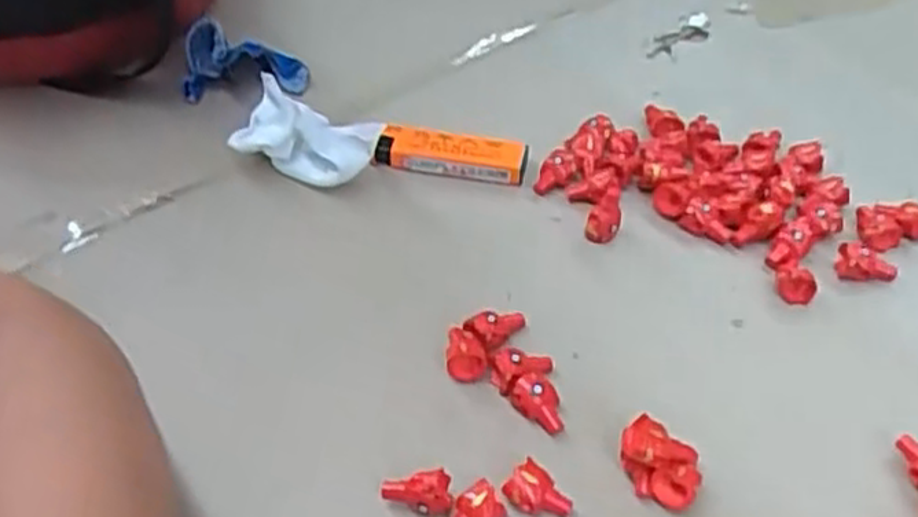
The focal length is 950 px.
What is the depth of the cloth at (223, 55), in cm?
54.2
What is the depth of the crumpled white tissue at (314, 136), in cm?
47.8
